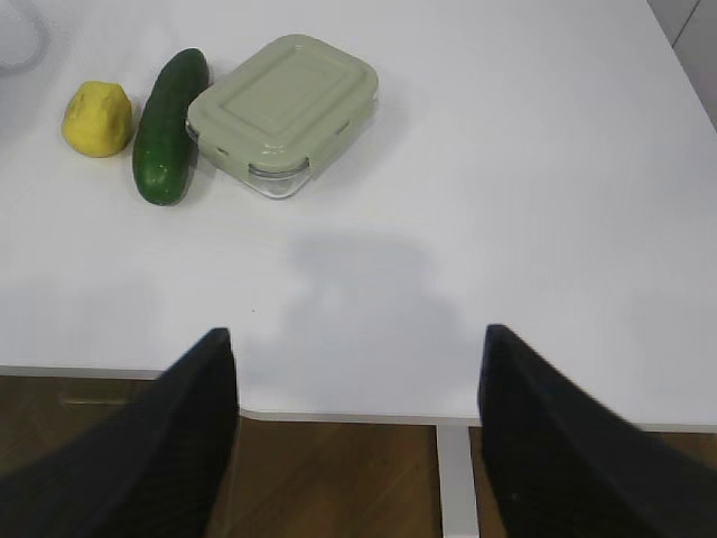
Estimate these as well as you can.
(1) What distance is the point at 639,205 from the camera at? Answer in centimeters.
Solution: approx. 45.1 cm
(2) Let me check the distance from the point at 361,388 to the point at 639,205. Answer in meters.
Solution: approx. 0.277 m
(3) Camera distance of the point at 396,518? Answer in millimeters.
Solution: approx. 970 mm
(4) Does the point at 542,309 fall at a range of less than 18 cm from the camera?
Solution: no
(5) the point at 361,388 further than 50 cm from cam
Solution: no
